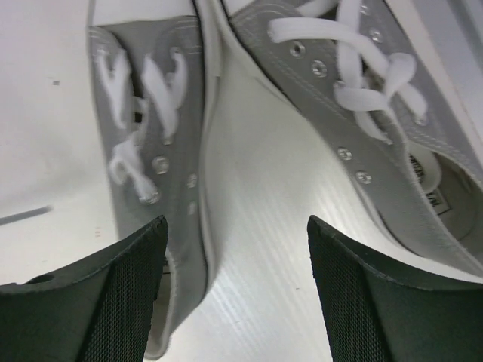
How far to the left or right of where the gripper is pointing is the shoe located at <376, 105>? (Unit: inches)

Estimate: 2.4 inches right.

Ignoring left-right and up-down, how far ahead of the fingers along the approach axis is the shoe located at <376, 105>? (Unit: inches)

I'd say 1.0 inches.

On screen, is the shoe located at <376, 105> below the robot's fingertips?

No.

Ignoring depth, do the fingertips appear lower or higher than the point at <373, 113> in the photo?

In the photo, the fingertips appear lower than the point at <373, 113>.

